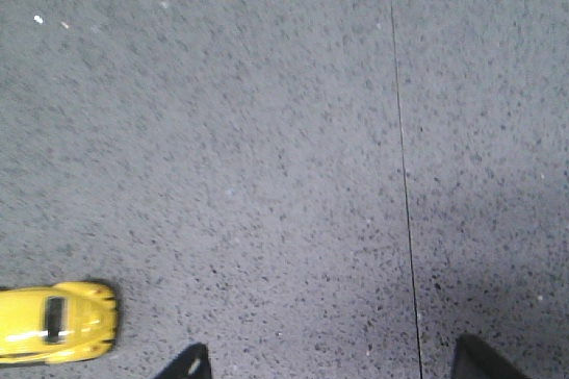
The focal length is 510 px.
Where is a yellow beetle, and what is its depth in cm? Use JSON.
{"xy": [63, 322], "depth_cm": 28.2}
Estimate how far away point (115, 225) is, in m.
0.330
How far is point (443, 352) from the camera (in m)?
0.282
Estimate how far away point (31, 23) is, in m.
0.377
